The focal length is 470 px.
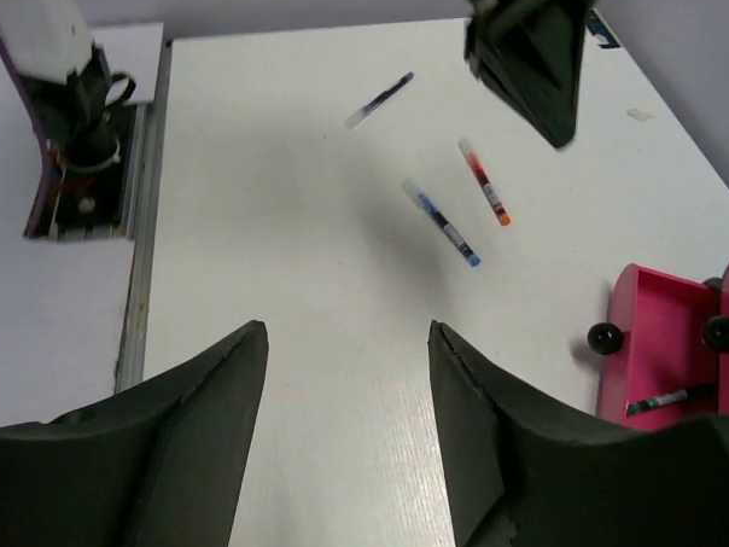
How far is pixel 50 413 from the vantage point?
16.64 inches

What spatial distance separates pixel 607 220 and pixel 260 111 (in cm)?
46.9

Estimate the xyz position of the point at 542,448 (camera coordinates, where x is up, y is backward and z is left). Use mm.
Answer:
(-22, -58, -22)

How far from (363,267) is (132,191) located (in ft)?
0.968

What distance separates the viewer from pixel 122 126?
0.617 metres

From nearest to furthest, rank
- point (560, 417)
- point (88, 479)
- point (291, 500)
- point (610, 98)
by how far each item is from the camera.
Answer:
point (88, 479) → point (560, 417) → point (291, 500) → point (610, 98)

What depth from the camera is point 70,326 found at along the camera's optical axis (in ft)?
1.540

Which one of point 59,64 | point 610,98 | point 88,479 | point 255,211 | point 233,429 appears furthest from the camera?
point 610,98

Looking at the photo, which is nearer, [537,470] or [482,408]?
[537,470]

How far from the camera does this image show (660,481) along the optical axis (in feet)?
0.134

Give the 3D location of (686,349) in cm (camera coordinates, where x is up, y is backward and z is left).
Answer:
(-7.4, -45.4, -31.4)

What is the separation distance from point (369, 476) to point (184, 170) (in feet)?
1.389

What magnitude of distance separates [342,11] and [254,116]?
28.5 centimetres

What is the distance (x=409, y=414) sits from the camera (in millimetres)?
432

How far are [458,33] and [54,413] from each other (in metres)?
0.745

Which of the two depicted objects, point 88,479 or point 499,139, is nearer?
point 88,479

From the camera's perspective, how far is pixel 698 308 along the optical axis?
0.462 metres

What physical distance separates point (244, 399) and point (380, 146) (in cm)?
53.3

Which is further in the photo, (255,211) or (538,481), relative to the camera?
(255,211)

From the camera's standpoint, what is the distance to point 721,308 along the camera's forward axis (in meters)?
0.411

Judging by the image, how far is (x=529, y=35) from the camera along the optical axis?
29.1 cm

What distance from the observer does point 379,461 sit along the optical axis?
40.9 cm

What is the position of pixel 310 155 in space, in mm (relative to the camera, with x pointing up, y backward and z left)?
(151, -607, 69)
